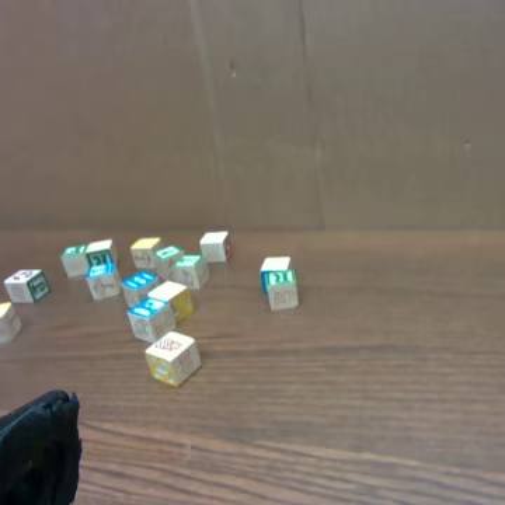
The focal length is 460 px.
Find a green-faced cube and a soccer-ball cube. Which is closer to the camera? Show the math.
Green-faced cube: pixel (27, 286), depth: about 52.8 cm
Soccer-ball cube: pixel (171, 355), depth: about 37.6 cm
Compare the depths: 37.6 < 52.8
Closer to the camera: soccer-ball cube
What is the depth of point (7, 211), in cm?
81.1
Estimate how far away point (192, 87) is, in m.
0.610
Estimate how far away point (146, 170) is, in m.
0.688
